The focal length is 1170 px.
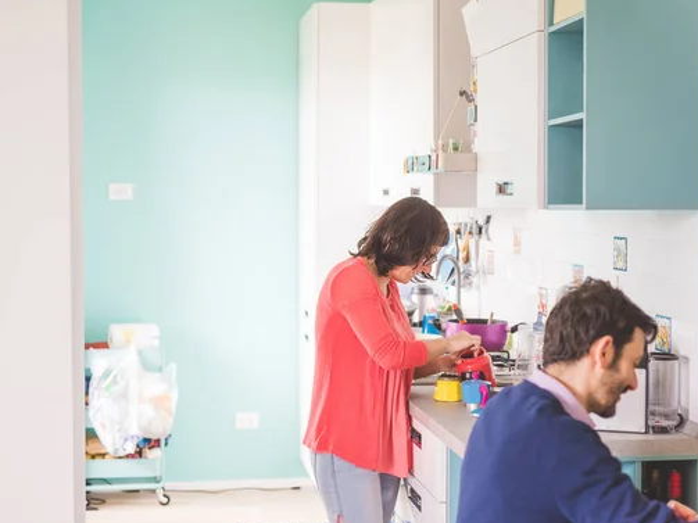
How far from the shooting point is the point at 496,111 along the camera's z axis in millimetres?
3684

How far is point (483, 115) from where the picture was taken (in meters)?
3.84

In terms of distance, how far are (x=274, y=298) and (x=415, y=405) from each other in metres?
2.95

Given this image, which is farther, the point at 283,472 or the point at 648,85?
the point at 283,472

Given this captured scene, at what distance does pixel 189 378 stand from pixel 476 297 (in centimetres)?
192

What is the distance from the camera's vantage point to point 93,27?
234 inches

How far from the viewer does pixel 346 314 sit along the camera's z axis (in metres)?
3.14

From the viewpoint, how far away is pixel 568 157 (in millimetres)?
3269

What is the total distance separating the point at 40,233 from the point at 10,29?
1.41 ft

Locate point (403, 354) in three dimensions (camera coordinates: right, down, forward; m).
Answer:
(0.14, 0.25, 3.10)

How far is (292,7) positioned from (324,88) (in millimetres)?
782

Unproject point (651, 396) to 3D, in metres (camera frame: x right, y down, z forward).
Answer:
(0.75, 0.33, 2.89)

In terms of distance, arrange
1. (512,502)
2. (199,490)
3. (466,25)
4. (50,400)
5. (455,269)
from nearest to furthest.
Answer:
(512,502) < (50,400) < (466,25) < (455,269) < (199,490)

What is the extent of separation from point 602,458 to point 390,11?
3502 millimetres

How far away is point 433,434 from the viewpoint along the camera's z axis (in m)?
3.19

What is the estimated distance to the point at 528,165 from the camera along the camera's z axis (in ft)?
11.0

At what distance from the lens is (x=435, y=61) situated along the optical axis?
4.22m

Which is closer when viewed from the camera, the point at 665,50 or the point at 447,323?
the point at 665,50

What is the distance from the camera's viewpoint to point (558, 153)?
3.25 m

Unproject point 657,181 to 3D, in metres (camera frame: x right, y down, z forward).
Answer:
(0.74, -0.19, 2.81)

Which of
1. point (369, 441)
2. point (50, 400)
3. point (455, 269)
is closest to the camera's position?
point (50, 400)

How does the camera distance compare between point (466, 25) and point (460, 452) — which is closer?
point (460, 452)

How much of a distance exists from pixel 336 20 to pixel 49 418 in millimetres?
3432
